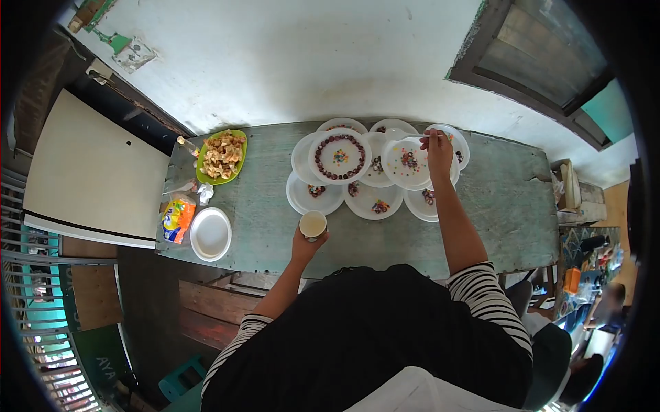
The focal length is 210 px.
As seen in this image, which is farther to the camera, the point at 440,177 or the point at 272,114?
the point at 272,114

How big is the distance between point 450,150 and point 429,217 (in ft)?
1.08

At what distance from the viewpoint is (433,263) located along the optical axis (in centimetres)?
64.4

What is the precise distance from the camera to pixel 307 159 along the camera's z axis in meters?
0.71

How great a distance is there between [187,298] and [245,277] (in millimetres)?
555

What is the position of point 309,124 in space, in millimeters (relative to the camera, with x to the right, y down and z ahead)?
(-51, -352, 800)

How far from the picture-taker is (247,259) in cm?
72.6

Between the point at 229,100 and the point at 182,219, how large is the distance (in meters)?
0.51

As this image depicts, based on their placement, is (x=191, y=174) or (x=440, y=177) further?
(x=191, y=174)

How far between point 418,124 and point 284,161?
1.841ft

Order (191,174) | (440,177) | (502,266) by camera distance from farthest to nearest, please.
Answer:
1. (191,174)
2. (502,266)
3. (440,177)

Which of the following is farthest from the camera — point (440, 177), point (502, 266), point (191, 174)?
point (191, 174)

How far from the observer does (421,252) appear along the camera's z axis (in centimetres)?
65.8

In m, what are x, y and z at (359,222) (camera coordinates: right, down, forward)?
(0.126, 0.035, 0.701)

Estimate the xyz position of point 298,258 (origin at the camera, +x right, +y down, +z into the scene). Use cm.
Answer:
(-6.3, 12.4, 55.8)

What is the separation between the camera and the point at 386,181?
68.4 centimetres

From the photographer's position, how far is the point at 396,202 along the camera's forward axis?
0.69 metres

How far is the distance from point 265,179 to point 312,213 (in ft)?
1.02

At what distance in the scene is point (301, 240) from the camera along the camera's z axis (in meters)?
0.59

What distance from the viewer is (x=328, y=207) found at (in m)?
0.71

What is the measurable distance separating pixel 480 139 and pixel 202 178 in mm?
1223

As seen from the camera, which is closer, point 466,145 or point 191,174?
point 466,145

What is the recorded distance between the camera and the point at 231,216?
0.76 metres
